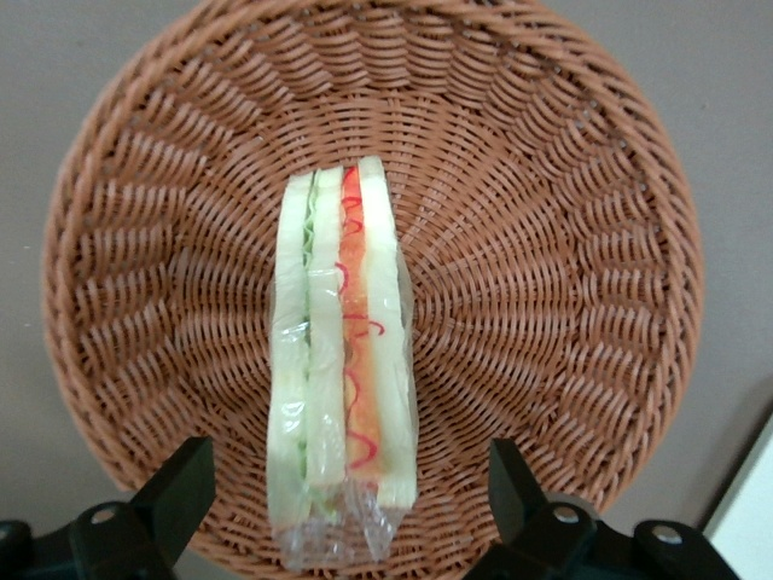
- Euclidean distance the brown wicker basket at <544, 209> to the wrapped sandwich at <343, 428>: 0.158 metres.
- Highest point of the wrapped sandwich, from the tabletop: 0.127 metres.
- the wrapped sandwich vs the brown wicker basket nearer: The wrapped sandwich.
